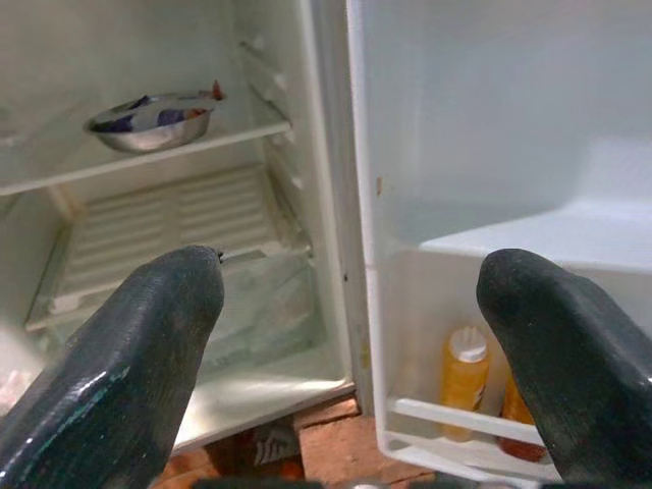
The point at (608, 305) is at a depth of 0.073 m.
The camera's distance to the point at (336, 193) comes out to 0.434 m.
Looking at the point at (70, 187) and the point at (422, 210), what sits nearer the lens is the point at (422, 210).
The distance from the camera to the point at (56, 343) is 0.554 m.
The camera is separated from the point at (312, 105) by 0.400 m.
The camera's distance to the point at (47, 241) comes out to 0.628 m.
